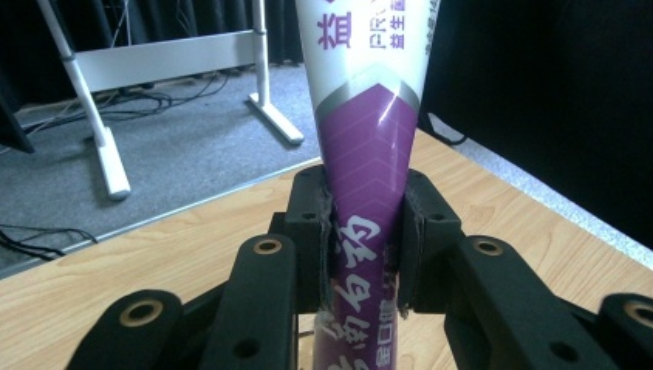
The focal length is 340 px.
Report the point-to-point distance between the spot at pixel (65, 95) and the spot at pixel (444, 157). Answer in m. Answer in JSON.
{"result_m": 1.934}

What is the depth value of the spot at pixel (123, 288) in m? Answer in JSON.
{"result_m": 0.293}

Tell me the distance between the spot at pixel (123, 288) and the spot at pixel (186, 330). Answer in m. Answer in JSON.
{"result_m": 0.284}

Distance of the spot at pixel (65, 95) from the lens in m? Answer in JSON.
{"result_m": 1.666}

Where along the depth axis is the spot at pixel (444, 157), counting from the camera in m? Answer in JSON.
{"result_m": 0.484}

How far is the spot at pixel (50, 291) from me, looking through this camera in m? Answer in JSON.
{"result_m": 0.287}

Based on this photo, what's the distance between the spot at pixel (50, 291) and the spot at pixel (136, 237) in m? Answer in JSON.
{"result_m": 0.079}

In terms of distance from the camera, by what margin does the spot at pixel (136, 237) exceed the spot at pixel (186, 330) in m? Answer in JSON.
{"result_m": 0.275}

